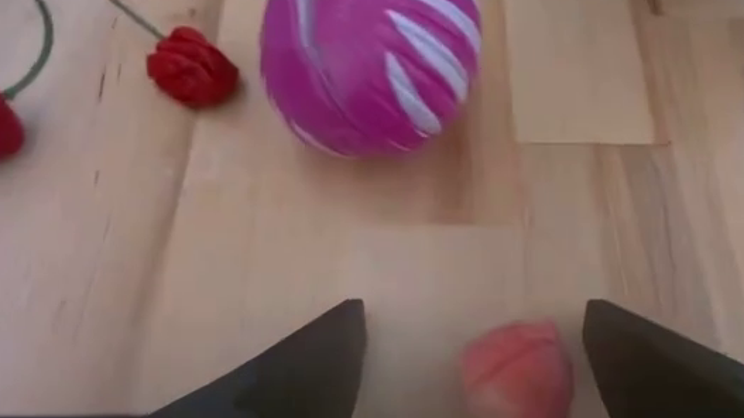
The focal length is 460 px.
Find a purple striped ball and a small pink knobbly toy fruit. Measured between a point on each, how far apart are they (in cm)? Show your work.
Purple striped ball: at (367, 57), depth: about 9.2 cm
Small pink knobbly toy fruit: at (516, 381), depth: about 9.6 cm
Offset across the image: about 7.3 cm
Depth offset = 9.6 - 9.2 = 0.4 cm
Straight-line distance = sqrt(offset across the image^2 + depth offset^2) = sqrt(7.3^2 + 0.4^2) = 7.3 cm
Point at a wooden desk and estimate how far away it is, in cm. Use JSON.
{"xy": [696, 191], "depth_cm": 12.2}
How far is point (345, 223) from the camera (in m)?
0.114
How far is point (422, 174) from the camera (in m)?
0.120
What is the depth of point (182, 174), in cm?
11.7
